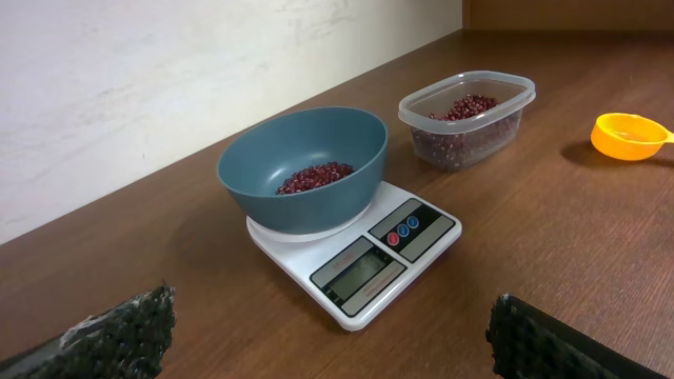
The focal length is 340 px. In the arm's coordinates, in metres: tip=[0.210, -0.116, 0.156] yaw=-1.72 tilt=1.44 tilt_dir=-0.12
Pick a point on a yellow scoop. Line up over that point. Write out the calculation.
Yellow scoop: pixel (628, 137)
Going straight down, the gripper lands: below the picture
Gap right in the picture ≈ 0.302 m
Gap up in the picture ≈ 0.286 m
Picture right, in the arm's axes = (cos(yaw), sin(yaw)) = (cos(-1.72), sin(-1.72)) = (-0.149, -0.989)
Picture up, in the arm's axes = (-sin(yaw), cos(yaw)) = (0.989, -0.149)
Move = gap right × picture right + gap up × picture up = 0.302 × (-0.149, -0.989) + 0.286 × (0.989, -0.149) = (0.238, -0.341) m
Target = tip + move = (0.210, -0.116) + (0.238, -0.341) = (0.448, -0.457) m
Length of the move = √(0.238² + (-0.341)²) = 0.416 m
Lined up already (within 0.02 m)? 0.416 ≥ 0.02, so no
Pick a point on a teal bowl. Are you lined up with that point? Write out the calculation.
Teal bowl: pixel (312, 137)
Going straight down, the gripper lands: below the picture
Gap right in the picture ≈ -0.049 m
Gap up in the picture ≈ 0.314 m
Picture right, in the arm's axes = (cos(yaw), sin(yaw)) = (cos(-1.72), sin(-1.72)) = (-0.149, -0.989)
Picture up, in the arm's axes = (-sin(yaw), cos(yaw)) = (0.989, -0.149)
Move = gap right × picture right + gap up × picture up = -0.049 × (-0.149, -0.989) + 0.314 × (0.989, -0.149) = (0.318, 0.002) m
Target = tip + move = (0.210, -0.116) + (0.318, 0.002) = (0.528, -0.114) m
Length of the move = √(0.318² + 0.002²) = 0.318 m
Lined up (within 0.02 m)? 0.318 ≥ 0.02, so no
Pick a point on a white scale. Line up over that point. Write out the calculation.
White scale: pixel (354, 263)
Going straight down, the gripper lands: below the picture
Gap right in the picture ≈ -0.014 m
Gap up in the picture ≈ 0.157 m
Picture right, in the arm's axes = (cos(yaw), sin(yaw)) = (cos(-1.72), sin(-1.72)) = (-0.149, -0.989)
Picture up, in the arm's axes = (-sin(yaw), cos(yaw)) = (0.989, -0.149)
Move = gap right × picture right + gap up × picture up = -0.014 × (-0.149, -0.989) + 0.157 × (0.989, -0.149) = (0.157, -0.010) m
Target = tip + move = (0.210, -0.116) + (0.157, -0.010) = (0.367, -0.126) m
Length of the move = √(0.157² + (-0.010)²) = 0.157 m
Lined up already (within 0.02 m)? 0.157 ≥ 0.02, so no
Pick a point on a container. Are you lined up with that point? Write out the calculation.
Container: pixel (453, 143)
Going straight down, the gripper lands: below the picture
Gap right in the picture ≈ 0.111 m
Gap up in the picture ≈ 0.293 m
Picture right, in the arm's axes = (cos(yaw), sin(yaw)) = (cos(-1.72), sin(-1.72)) = (-0.149, -0.989)
Picture up, in the arm's axes = (-sin(yaw), cos(yaw)) = (0.989, -0.149)
Move = gap right × picture right + gap up × picture up = 0.111 × (-0.149, -0.989) + 0.293 × (0.989, -0.149) = (0.273, -0.153) m
Target = tip + move = (0.210, -0.116) + (0.273, -0.153) = (0.483, -0.269) m
Length of the move = √(0.273² + (-0.153)²) = 0.313 m
Lined up (within 0.02 m)? 0.313 ≥ 0.02, so no
